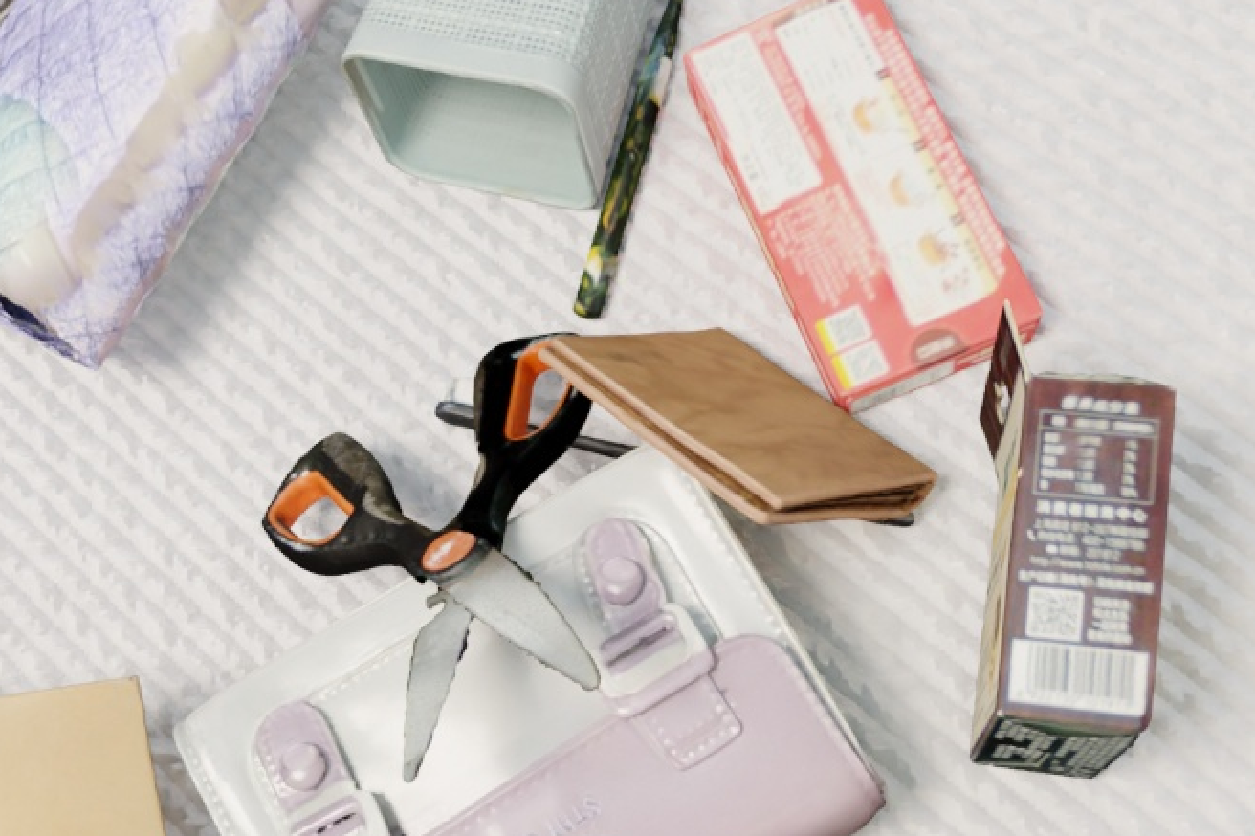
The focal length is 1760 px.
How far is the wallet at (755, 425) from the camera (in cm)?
58.5
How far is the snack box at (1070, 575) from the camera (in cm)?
55.0
